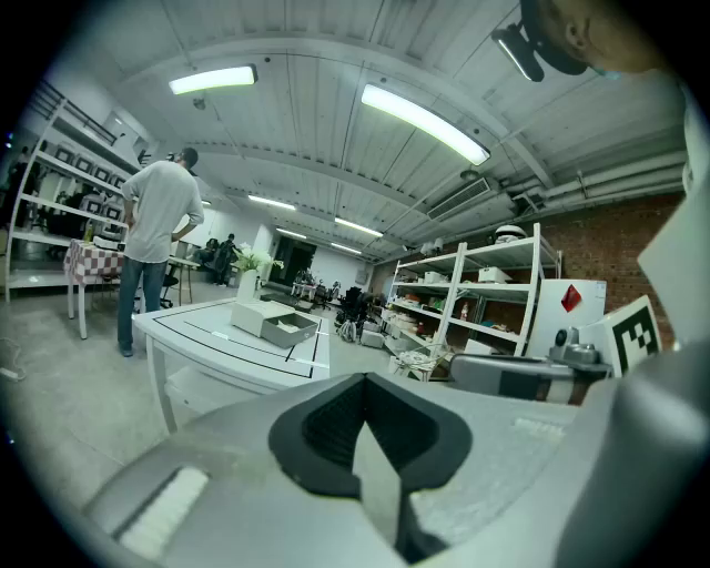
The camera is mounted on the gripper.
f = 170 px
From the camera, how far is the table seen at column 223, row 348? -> 0.34 metres
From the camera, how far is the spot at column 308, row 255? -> 5.32 metres
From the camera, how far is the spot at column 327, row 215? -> 4.14 metres
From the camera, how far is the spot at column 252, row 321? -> 0.48 metres
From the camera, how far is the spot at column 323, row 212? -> 4.13 metres
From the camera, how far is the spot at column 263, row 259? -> 0.68 metres
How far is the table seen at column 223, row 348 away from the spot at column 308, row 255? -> 5.25 metres
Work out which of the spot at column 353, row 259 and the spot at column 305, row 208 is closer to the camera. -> the spot at column 305, row 208
